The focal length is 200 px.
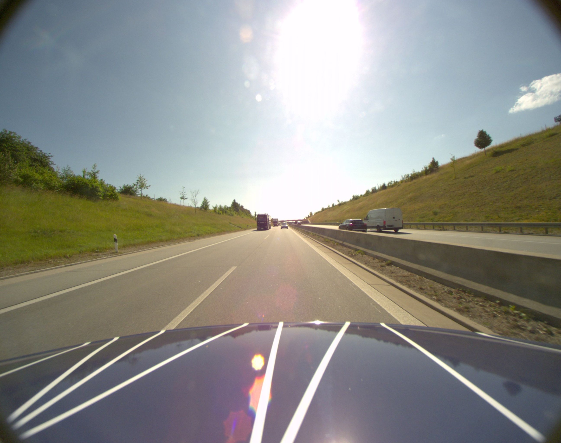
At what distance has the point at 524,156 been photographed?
30.0m

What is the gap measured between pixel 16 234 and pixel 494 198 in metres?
39.4

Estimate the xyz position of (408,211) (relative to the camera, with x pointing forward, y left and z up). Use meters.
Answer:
(16.81, -10.87, 1.08)

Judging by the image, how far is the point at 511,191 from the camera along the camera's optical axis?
2191cm

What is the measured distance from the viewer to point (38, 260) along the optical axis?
29.2ft

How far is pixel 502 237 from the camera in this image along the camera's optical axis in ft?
42.8

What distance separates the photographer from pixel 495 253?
7632 mm

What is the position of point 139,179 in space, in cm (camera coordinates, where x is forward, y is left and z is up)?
(3445, 2476, 766)

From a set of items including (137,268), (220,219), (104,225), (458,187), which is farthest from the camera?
(220,219)

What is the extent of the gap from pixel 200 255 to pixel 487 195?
107 ft

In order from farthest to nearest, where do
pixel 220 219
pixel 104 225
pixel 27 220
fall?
pixel 220 219 > pixel 104 225 > pixel 27 220

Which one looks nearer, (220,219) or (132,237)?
(132,237)

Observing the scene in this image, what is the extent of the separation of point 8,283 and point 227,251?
7.94m

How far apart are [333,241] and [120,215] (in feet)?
65.5

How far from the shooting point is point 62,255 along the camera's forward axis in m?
9.94

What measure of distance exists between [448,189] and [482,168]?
315 inches

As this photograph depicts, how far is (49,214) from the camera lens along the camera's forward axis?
13355 mm

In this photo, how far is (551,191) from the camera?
58.0 feet

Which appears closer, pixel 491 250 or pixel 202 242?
pixel 491 250

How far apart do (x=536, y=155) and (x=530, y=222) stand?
919 inches

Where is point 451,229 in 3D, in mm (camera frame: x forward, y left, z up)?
(20086, -17320, -565)

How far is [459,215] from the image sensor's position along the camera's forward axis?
75.4ft

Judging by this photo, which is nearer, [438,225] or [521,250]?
[521,250]
